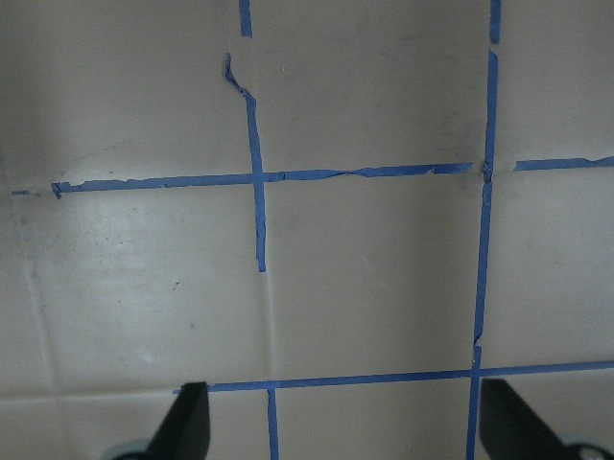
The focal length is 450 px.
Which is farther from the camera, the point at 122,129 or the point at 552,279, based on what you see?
the point at 552,279

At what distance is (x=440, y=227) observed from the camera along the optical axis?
473 millimetres

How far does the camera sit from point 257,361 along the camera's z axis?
0.505m

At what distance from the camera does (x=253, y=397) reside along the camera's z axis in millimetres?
516

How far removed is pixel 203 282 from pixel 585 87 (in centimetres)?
43.8

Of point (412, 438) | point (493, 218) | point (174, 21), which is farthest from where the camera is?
point (412, 438)

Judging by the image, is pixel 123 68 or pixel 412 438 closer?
pixel 123 68

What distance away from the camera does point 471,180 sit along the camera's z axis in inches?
18.17

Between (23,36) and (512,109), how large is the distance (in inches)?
18.73

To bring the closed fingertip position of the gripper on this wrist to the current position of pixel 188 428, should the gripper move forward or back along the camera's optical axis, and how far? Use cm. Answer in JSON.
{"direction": "back", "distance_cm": 3.8}

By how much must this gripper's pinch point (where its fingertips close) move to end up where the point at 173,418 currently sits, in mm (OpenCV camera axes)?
(-49, -6, -38)

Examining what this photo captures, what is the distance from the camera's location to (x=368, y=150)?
0.450m

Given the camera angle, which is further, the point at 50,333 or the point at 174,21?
the point at 50,333

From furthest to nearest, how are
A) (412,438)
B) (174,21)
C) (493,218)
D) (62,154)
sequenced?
(412,438)
(493,218)
(62,154)
(174,21)

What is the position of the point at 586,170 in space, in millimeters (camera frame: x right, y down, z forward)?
(291, -64, 463)

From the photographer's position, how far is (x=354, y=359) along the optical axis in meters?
0.508

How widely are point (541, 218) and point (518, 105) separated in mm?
122

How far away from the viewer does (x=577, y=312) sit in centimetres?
50.4

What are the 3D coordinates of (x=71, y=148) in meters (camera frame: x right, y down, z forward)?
(-0.234, -0.083, 0.440)

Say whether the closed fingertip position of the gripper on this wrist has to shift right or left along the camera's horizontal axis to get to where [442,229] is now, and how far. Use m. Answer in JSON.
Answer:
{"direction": "right", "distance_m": 0.131}

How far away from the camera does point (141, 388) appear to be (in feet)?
1.665

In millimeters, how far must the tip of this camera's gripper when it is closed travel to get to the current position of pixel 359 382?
378

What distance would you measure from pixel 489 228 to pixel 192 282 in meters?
0.323

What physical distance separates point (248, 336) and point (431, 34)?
36.4 cm

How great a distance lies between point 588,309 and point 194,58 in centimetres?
50.2

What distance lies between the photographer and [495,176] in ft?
1.515

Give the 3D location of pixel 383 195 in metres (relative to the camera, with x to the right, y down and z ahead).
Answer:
(0.078, -0.037, 0.462)
